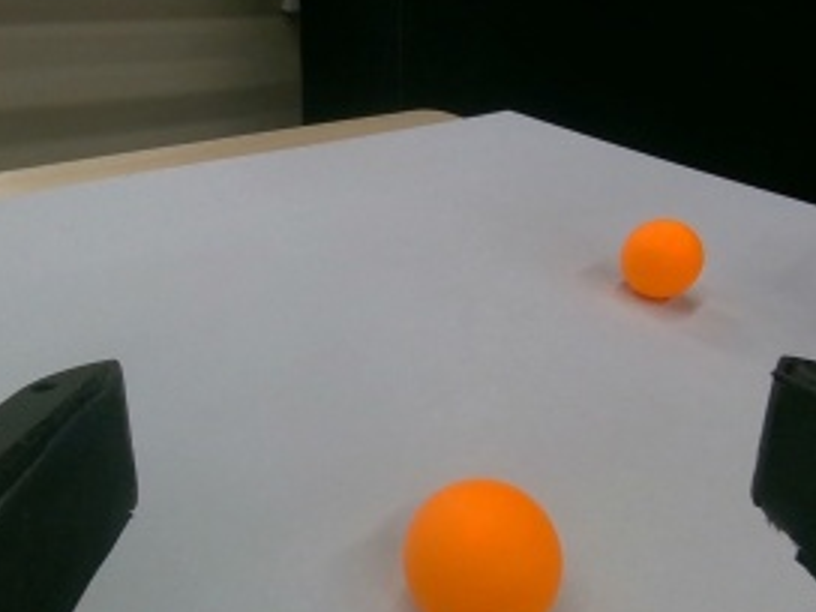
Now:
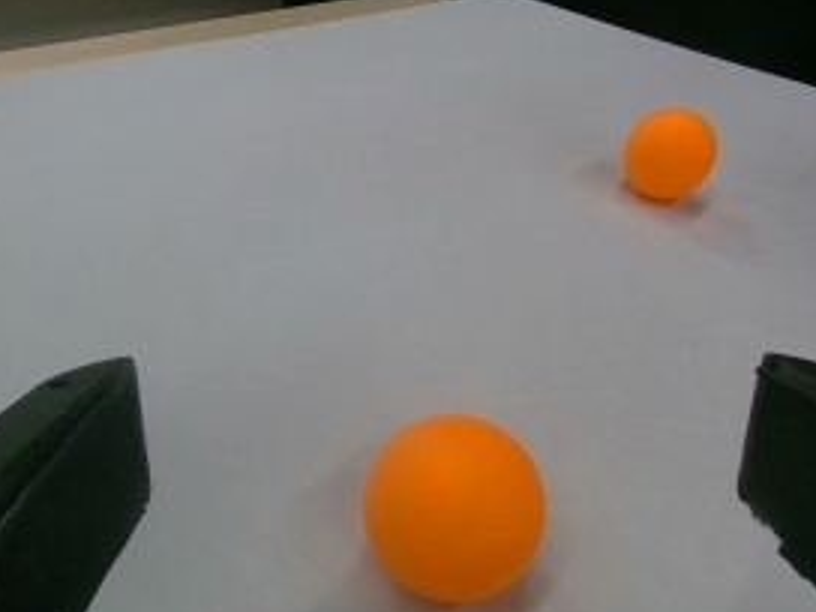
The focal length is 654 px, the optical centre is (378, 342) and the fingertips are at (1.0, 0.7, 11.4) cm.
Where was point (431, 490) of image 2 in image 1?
[464, 540]
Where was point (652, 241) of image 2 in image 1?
[650, 334]
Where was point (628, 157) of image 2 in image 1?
[625, 261]
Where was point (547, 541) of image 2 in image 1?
[565, 591]
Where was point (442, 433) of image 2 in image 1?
[471, 493]
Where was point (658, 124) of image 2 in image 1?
[651, 232]
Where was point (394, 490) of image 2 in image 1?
[430, 543]
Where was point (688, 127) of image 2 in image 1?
[679, 235]
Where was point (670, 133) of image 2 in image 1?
[663, 240]
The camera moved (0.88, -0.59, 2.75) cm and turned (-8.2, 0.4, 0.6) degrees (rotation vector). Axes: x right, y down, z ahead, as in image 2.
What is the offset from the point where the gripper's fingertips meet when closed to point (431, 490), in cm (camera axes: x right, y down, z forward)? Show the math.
Same point in image 1: (464, 540)
Lens distortion: small
Without the rotation = (464, 540) rotated by (8.2, -0.4, -0.6) degrees = (458, 440)
Disparity in y = 440 - 490 = -50 px
Pixels from centre = 440 - 342 = 98 px
Depth = (focal length × move down - pixels from centre × move ahead) / disparity = (654 × (-0.59) - 98 × 2.75) / (-50) = (-385.86 - 269.5) / (-50) = -655.36 / (-50) = 13.1 cm
Right of the camera = (x - centre x) × depth / focal length = (431 - 378) × 13.1 / 654 = 1.1 cm
Down from the camera = (y - centre y) × depth / focal length = (490 - 342) × 13.1 / 654 = 3.0 cm
Offset = (right, down, depth) - fingertips = (1.1, 3.0, 13.1) - (1.0, 0.7, 11.4) = (0.1, 2.3, 1.7) cm
If I closed now, would that point be between the fingertips? no
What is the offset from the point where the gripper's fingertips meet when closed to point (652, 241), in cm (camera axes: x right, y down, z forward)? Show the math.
Same point in image 1: (650, 334)
Lens distortion: small
Without the rotation = (650, 334) rotated by (8.2, -0.4, -0.6) degrees = (647, 237)
Disparity in x = 647 - 652 = -5 px, too small to triangulate
Estimated depth ≈ 27.8 cm
Right of the camera = (x - centre x) × depth / focal length = (652 - 378) × 27.8 / 654 = 11.6 cm
Down from the camera = (y - centre y) × depth / focal length = (241 - 342) × 27.8 / 654 = -4.3 cm
Offset = (right, down, depth) - fingertips = (11.6, -4.3, 27.8) - (1.0, 0.7, 11.4) = (10.6, -5.0, 16.4) cm
If I closed now, would that point be between the fingertips? no
